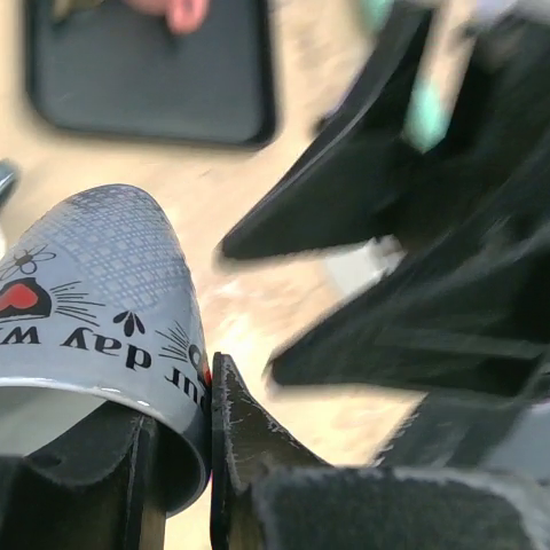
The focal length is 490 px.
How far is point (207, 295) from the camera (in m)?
0.465
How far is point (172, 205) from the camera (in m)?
0.460
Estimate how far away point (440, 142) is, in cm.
19.3
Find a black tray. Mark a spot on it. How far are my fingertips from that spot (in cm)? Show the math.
Where the fingertips would meet: at (191, 360), depth ~ 14.8 cm
Black tray: at (124, 79), depth ~ 45.2 cm
Ahead = object depth - fingertip depth = 45.2 - 14.8 = 30.4 cm
Right of the fingertips ~ -7.9 cm
Down from the fingertips ~ -20.8 cm
Total distance = sqrt(ahead**2 + right**2 + down**2) = sqrt(30.4**2 + (-7.9)**2 + (-20.8)**2) = 37.7 cm
